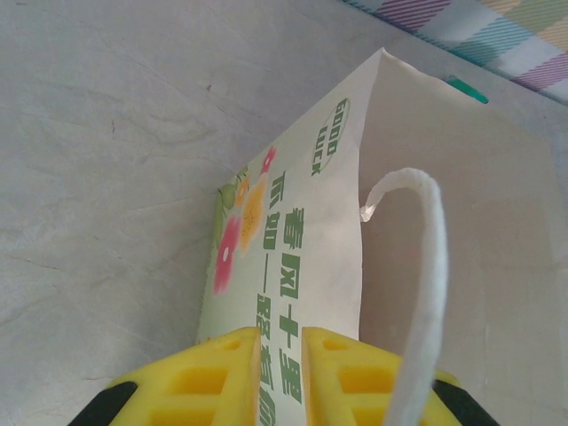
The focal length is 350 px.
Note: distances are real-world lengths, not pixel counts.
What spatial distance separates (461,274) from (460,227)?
1.26 inches

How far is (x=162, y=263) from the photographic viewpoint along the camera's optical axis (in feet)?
1.123

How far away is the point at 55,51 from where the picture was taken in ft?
1.077

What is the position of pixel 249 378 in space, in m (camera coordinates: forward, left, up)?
(0.067, 0.006, -0.032)

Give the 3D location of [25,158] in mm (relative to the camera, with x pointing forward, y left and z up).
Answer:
(305, 224, 49)

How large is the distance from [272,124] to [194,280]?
203 mm

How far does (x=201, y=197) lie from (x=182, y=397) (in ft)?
1.052

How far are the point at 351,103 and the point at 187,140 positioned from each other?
0.256m

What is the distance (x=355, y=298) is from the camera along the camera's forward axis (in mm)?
119

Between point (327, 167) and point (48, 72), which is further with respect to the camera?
point (48, 72)

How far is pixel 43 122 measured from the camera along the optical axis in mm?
315

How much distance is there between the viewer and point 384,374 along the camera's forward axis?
0.225 feet

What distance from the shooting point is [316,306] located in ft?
0.451

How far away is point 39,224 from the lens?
302 mm

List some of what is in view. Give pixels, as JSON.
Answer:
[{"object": "white cord handle", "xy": [430, 267]}]

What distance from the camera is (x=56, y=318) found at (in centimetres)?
29.8

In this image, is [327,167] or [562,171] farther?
[562,171]

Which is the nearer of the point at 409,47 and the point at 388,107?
the point at 388,107
